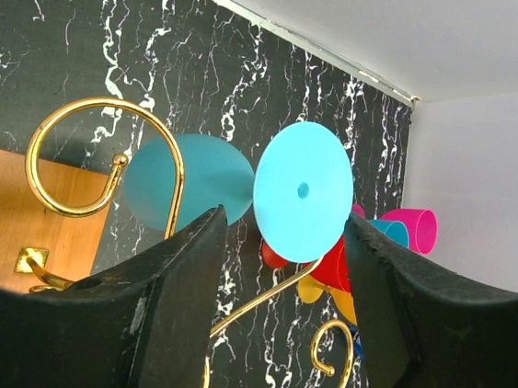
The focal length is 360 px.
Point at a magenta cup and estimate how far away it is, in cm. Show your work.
Pixel: (420, 222)
Edges: (400, 209), (434, 243)
Apparent span = √((434 - 400)² + (243 - 209)²) = 48 px
Physical span ≈ 9.1 cm
Distance = focal length · physical span / apparent span = 360 · 9.1 / 48 = 68.2 cm
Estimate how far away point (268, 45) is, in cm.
60.7
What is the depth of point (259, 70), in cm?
59.7
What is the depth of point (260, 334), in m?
0.608
